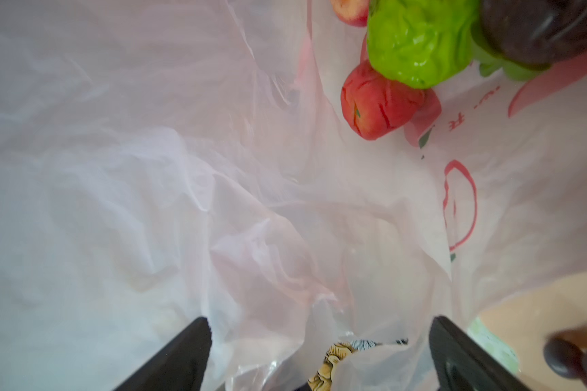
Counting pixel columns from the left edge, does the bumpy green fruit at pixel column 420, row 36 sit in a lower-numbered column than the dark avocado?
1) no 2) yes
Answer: 2) yes
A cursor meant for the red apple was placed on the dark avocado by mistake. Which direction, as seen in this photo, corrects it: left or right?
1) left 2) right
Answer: 1) left
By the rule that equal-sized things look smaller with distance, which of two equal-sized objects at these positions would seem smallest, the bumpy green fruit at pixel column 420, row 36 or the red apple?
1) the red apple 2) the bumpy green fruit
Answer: 1) the red apple
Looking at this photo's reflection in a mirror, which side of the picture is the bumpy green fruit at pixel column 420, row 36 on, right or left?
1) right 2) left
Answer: 2) left
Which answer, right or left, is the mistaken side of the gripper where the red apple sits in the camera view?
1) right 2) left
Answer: 2) left
